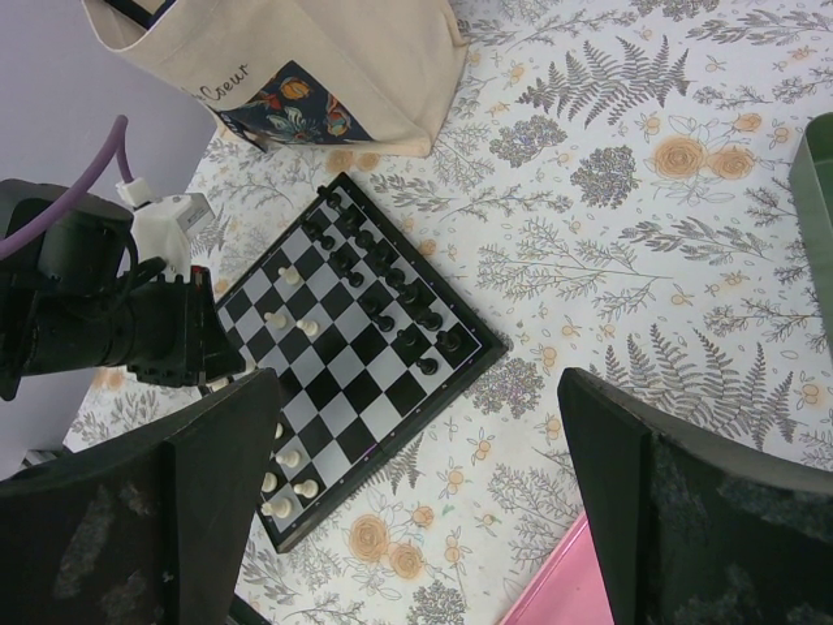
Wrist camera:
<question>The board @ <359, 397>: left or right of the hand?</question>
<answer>left</answer>
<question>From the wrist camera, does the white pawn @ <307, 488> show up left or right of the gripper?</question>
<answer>left</answer>
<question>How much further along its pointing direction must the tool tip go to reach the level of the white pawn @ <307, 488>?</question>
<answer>10.1 centimetres</answer>
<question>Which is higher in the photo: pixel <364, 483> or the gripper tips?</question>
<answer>the gripper tips</answer>
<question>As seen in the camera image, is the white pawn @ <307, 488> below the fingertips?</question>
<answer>yes</answer>
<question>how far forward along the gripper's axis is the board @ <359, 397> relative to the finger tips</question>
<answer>16.9 centimetres</answer>
